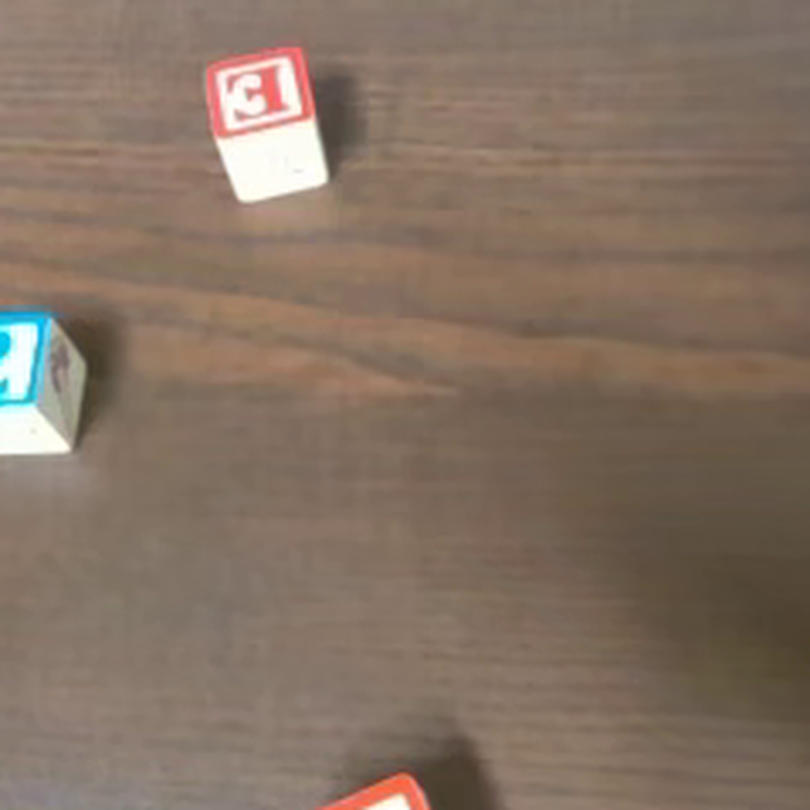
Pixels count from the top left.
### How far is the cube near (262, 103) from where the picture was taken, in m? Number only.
0.325

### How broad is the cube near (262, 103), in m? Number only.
0.031

